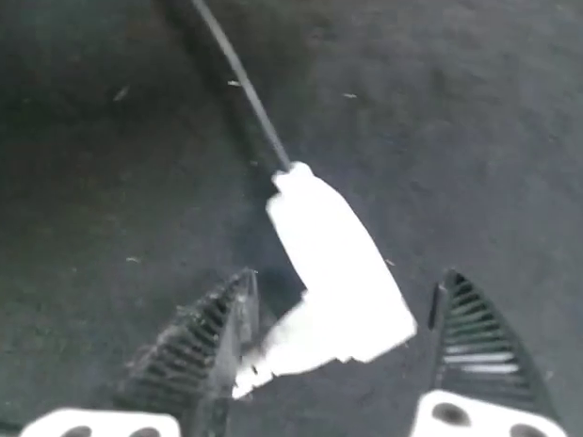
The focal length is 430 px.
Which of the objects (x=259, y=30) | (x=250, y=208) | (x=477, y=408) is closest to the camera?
(x=477, y=408)

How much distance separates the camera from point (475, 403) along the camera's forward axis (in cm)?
7.7

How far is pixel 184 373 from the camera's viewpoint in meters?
0.086

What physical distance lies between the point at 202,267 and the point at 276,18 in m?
0.080

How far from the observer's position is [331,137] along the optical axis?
129 mm

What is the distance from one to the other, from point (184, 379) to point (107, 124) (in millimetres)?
75

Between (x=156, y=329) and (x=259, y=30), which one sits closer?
(x=259, y=30)

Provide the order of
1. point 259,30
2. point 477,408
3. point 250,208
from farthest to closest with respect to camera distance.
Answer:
point 250,208, point 259,30, point 477,408

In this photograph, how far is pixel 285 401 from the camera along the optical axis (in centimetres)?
17.0

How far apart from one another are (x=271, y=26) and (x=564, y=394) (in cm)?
19.1

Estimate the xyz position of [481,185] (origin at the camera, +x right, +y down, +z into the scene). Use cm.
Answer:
(6.2, -1.1, 14.1)

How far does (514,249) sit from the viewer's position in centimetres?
15.3

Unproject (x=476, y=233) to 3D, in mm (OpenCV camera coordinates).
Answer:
(63, 5, 148)

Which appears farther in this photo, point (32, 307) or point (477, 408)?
point (32, 307)

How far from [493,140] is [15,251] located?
0.503ft

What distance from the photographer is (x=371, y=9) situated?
0.382 feet

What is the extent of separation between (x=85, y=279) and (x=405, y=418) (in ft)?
0.452

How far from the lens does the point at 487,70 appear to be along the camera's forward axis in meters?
0.126

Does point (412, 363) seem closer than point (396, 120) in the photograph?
No

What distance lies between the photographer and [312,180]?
13.0 centimetres

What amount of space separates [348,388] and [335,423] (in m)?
0.019

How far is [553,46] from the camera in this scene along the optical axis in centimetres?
12.5

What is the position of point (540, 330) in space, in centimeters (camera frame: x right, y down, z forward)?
(9.7, 4.4, 17.0)
